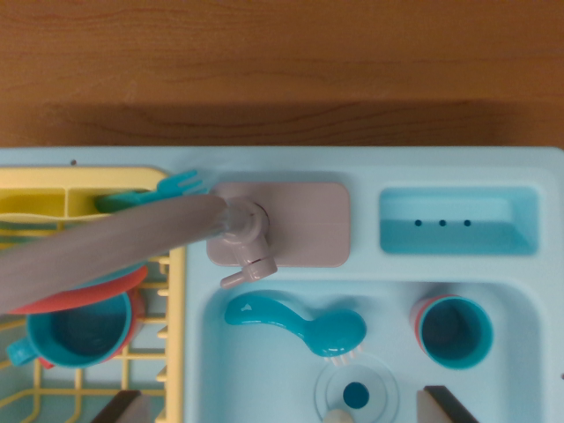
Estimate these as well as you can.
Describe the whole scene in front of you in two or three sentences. I'm looking down at a light blue toy sink set against a brown wooden surface. A greyish-pink faucet stretches out to the left over a yellow dish rack that holds a blue cup and other red and blue items. In the basin, a blue brush lies near the round drain, and a blue cup with some red on its outside stands to the right.
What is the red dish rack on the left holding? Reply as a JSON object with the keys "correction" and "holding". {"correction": "The dish rack is yellow, not red.", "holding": "a blue cup with a handle, other red and blue dishes, and a blue fork"}
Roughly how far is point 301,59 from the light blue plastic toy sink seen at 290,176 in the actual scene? Approx. 0.148 metres
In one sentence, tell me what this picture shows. It shows a light blue toy sink seen from above, with a blue brush and a cup in the basin, a greyish-pink faucet, and a yellow dish rack holding toy dishes on the left.
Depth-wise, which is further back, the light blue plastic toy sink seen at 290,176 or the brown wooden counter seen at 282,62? The brown wooden counter
